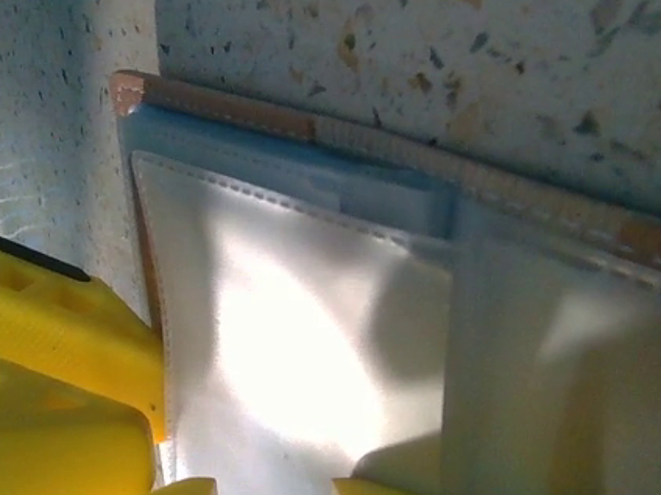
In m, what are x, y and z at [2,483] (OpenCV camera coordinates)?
(-0.043, 0.031, 0.075)

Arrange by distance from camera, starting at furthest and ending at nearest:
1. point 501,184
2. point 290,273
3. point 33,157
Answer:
1. point 33,157
2. point 290,273
3. point 501,184

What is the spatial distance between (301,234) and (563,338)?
36 mm

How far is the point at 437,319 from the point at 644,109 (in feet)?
0.100

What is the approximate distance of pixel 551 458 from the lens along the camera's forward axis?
70 mm

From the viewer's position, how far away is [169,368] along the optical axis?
11.2 centimetres

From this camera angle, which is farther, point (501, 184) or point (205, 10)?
point (205, 10)

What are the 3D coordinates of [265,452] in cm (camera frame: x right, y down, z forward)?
(-1.1, 3.6, 10.5)

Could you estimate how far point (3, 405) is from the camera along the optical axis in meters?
0.079

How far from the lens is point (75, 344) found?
107 mm

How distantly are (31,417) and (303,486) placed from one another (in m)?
0.046

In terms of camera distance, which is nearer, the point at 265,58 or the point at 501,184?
the point at 501,184

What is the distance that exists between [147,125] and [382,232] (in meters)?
0.050

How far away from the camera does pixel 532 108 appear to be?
2.51 inches

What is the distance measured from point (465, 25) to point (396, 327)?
0.116 feet

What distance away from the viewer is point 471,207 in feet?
0.225

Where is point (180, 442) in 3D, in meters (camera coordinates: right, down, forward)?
(-0.030, 0.039, 0.119)

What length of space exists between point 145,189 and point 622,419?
0.267 ft

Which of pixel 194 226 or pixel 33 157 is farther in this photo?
pixel 33 157

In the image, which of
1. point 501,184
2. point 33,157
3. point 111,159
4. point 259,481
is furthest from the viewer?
point 33,157

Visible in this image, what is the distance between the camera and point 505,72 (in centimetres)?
6.5

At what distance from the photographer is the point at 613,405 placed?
0.063 m

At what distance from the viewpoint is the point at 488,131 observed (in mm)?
68
